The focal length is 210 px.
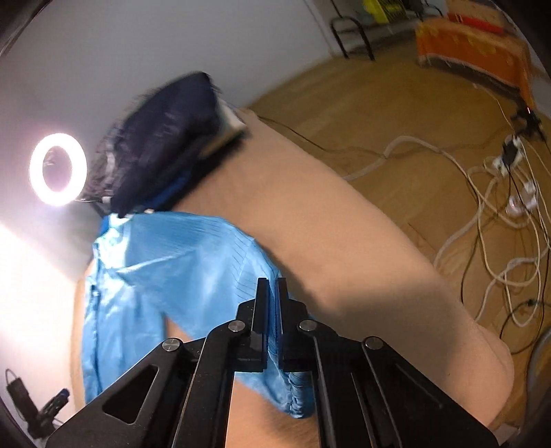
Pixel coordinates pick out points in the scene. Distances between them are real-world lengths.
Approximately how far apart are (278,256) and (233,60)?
5.589ft

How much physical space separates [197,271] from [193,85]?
302 millimetres

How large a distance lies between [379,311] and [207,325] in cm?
14.7

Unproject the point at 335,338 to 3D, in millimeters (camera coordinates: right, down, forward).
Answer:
(23, 39, 70)

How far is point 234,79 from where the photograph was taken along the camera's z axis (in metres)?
1.302

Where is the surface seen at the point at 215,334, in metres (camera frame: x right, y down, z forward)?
(-0.022, 0.039, 0.072)

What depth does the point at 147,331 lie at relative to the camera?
0.689ft

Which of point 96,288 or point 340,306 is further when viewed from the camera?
point 96,288

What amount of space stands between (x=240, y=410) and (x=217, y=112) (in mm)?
360

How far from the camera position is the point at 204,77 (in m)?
0.275

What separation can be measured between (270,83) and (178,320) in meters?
1.811

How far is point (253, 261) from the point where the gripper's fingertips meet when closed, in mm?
49

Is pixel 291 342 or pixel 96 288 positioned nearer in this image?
pixel 291 342

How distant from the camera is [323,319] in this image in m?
0.135

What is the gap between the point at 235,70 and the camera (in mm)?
1258

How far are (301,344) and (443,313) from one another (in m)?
0.102

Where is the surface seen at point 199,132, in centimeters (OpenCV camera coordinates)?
(-10.9, -14.7, 27.5)

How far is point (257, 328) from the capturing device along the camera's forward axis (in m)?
0.079

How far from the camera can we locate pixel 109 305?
0.947ft

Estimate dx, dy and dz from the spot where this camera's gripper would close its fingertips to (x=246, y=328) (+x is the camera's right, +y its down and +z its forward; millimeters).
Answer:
(-12, 2, -51)

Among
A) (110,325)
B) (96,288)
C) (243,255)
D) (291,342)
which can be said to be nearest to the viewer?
(291,342)

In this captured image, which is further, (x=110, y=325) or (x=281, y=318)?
(x=110, y=325)

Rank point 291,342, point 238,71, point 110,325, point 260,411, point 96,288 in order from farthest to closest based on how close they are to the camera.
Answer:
point 238,71, point 96,288, point 110,325, point 260,411, point 291,342

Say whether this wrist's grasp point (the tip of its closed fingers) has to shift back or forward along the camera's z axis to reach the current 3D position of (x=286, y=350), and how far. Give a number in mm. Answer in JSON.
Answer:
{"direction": "back", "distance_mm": 59}

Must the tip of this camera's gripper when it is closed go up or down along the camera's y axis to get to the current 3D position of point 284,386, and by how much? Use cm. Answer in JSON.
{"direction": "down", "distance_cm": 6.8}

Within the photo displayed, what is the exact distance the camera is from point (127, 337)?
0.223 metres

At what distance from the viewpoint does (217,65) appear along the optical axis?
1.176 metres
